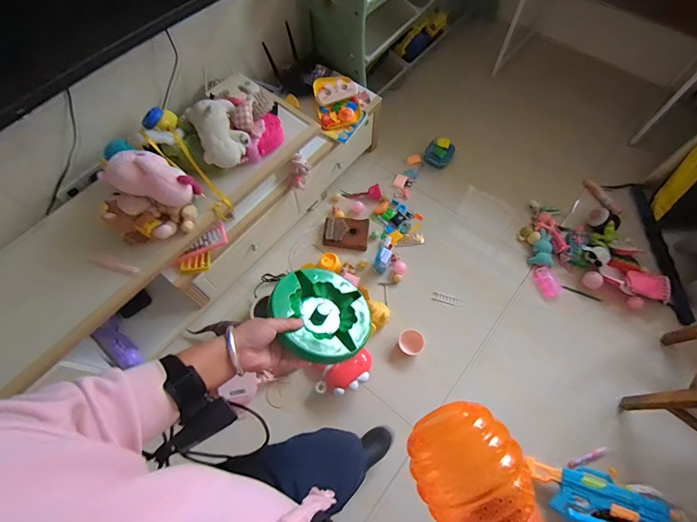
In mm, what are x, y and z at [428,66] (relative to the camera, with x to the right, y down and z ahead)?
(425, -1045, 1989)

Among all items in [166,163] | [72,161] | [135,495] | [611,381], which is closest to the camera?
[135,495]

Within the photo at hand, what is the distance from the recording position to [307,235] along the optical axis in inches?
59.84

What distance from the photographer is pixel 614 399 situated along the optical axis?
1.25 meters

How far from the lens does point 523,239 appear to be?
1537 mm

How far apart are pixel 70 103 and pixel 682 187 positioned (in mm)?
2090

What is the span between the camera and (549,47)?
192.0cm

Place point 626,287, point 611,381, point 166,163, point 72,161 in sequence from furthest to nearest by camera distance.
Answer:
point 626,287
point 611,381
point 72,161
point 166,163

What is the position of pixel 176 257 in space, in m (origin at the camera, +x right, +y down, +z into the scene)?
(-0.525, -0.011, 1.121)

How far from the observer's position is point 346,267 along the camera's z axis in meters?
1.46

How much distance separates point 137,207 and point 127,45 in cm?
44.8

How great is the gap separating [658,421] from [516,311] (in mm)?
638

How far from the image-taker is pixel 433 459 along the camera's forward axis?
381 mm

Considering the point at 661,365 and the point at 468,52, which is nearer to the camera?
the point at 661,365

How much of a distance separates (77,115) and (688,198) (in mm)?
2111

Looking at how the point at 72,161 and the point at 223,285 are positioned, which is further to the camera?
the point at 223,285

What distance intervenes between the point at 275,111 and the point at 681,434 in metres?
1.79

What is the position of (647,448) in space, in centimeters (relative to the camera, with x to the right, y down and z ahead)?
(109.4, 68.9, 138.9)

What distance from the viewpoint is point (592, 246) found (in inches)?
56.65

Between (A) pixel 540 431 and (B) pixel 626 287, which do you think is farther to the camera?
(B) pixel 626 287

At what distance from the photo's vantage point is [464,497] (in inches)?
14.19

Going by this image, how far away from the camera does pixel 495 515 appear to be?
347mm

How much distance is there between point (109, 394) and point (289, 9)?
1552mm
